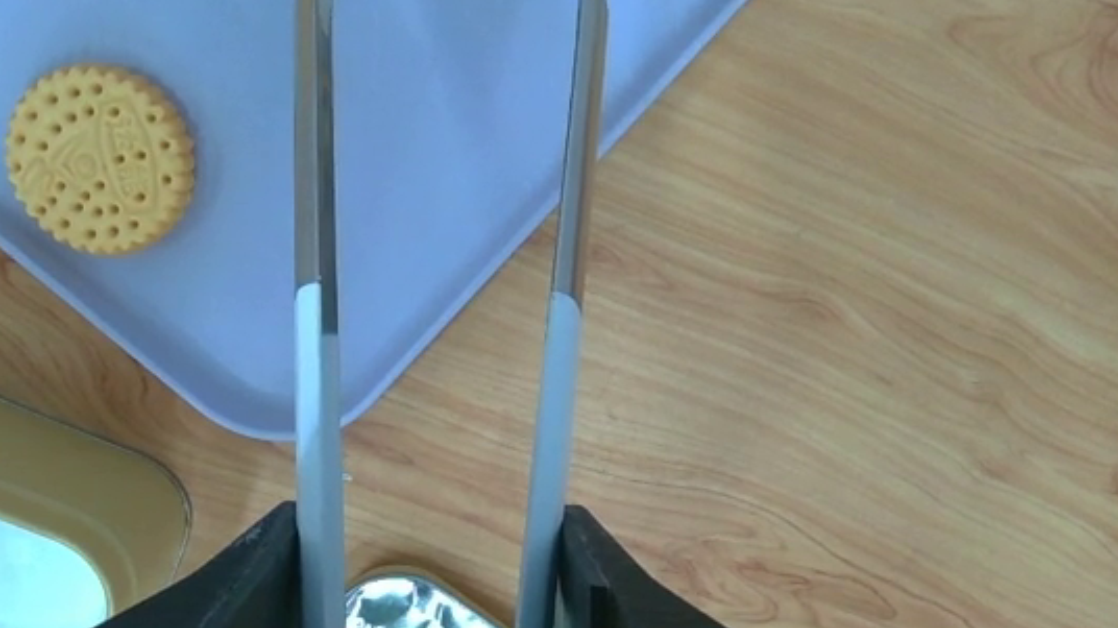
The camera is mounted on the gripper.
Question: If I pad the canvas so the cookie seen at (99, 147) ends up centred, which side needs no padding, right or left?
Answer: Right.

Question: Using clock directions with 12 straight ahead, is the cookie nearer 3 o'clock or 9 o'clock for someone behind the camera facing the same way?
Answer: 9 o'clock.

